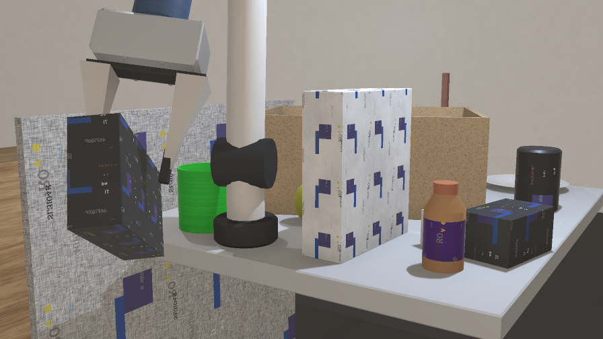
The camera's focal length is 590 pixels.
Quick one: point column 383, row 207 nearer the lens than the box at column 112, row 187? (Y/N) N
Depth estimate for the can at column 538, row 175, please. approximately 1.01 m
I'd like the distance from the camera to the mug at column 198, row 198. approximately 0.89 m
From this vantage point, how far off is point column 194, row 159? approximately 1.35 m
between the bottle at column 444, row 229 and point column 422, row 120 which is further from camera point column 422, row 120
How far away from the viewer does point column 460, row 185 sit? approximately 0.96 m
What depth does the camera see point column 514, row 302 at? approximately 0.63 m
